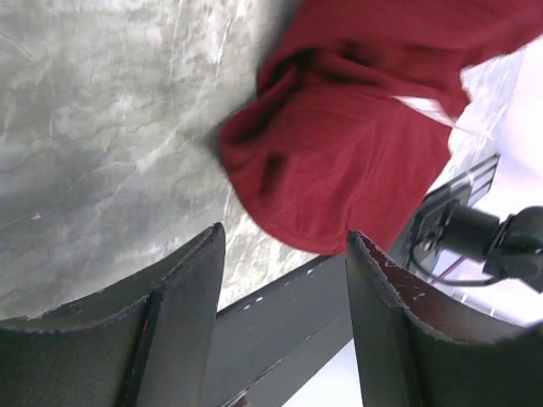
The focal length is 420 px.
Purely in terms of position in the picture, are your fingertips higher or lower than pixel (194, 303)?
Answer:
Higher
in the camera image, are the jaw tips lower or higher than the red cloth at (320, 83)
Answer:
Lower
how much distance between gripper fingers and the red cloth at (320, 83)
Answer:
Roughly 7.8 cm
